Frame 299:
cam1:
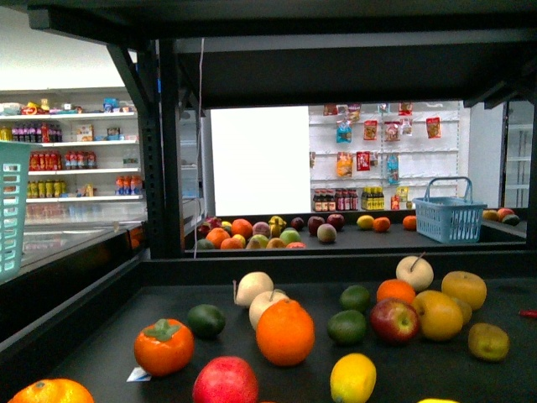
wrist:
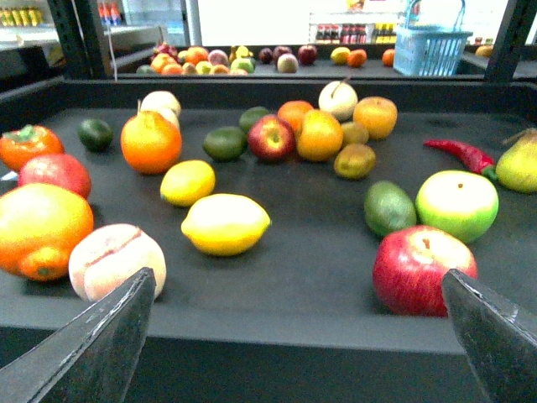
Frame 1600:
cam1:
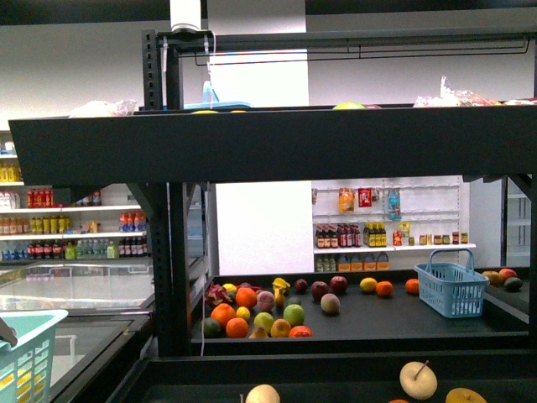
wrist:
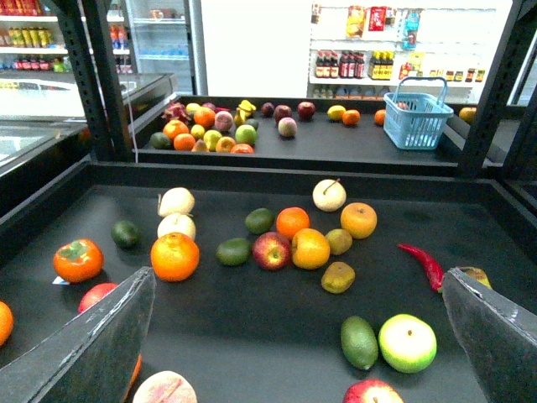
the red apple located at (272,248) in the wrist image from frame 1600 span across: 3.1in
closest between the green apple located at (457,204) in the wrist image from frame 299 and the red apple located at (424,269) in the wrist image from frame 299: The red apple
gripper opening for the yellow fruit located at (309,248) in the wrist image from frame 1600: 3.2in
